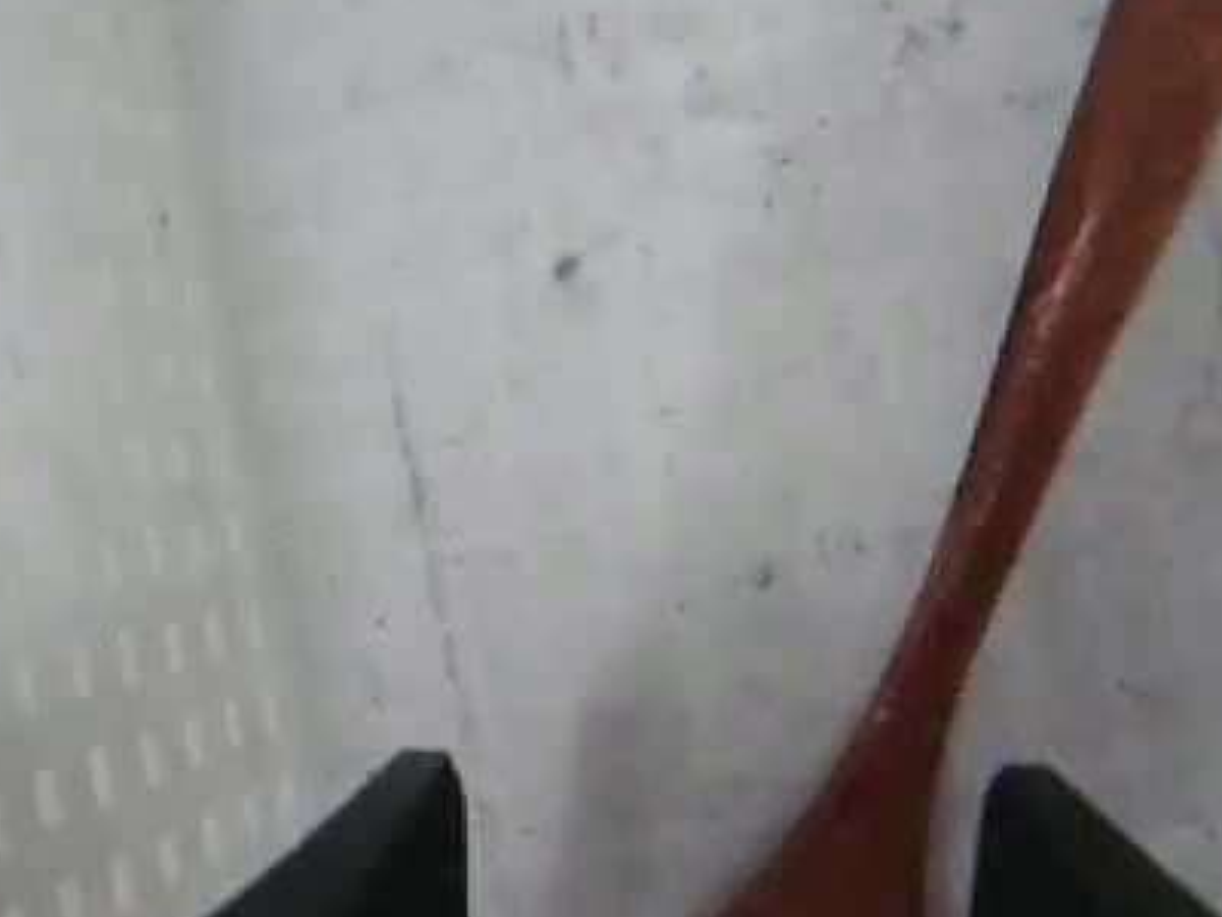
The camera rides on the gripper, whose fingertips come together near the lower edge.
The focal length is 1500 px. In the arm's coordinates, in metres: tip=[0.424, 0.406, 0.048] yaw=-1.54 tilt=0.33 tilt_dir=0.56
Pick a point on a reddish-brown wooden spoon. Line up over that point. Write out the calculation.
Reddish-brown wooden spoon: pixel (878, 820)
Spot straight below the gripper: (755, 774)
Offset right in the image ~ 0.013 m
Offset up in the image ~ -0.002 m
Image right, in the arm's axes = (cos(yaw), sin(yaw)) = (cos(-1.54), sin(-1.54)) = (0.031, -1.000)
Image up, in the arm's axes = (-sin(yaw), cos(yaw)) = (1.000, 0.031)
Move = offset right * image right + offset up * image up = 0.013 * (0.031, -1.000) + (-0.002) * (1.000, 0.031) = (-0.002, -0.013) m
Target = tip + move = (0.424, 0.406) + (-0.002, -0.013) = (0.422, 0.393) m
Length of the move = sqrt((-0.002)**2 + (-0.013)**2) = 0.013 m
Lined up to begin with (within 0.02 m)? 0.013 < 0.02, so yes
